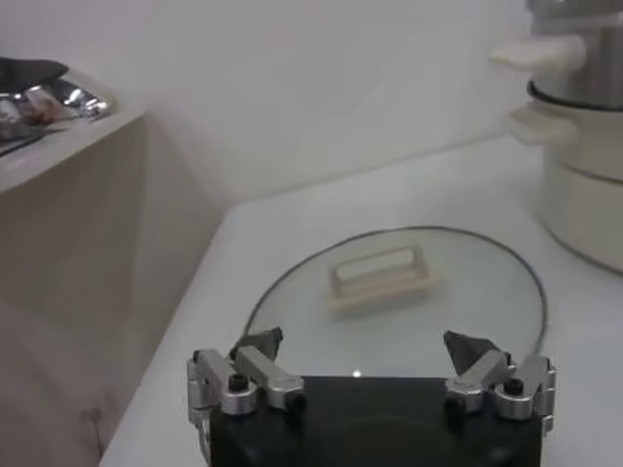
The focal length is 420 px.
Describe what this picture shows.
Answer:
A robot gripper is in front of a round glass lid with a pale handle, with stacked pots at the right and a shelf holding shiny items at the left.
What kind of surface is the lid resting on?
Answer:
It is resting on a plain white surface.
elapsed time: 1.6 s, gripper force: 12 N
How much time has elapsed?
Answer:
1.6 s
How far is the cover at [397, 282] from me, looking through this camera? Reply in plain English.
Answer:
Depth: 36.9 cm.
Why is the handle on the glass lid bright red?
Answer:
It isn't red; it's a pale cream colour.
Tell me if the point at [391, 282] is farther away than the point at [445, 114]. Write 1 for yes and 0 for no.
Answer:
0
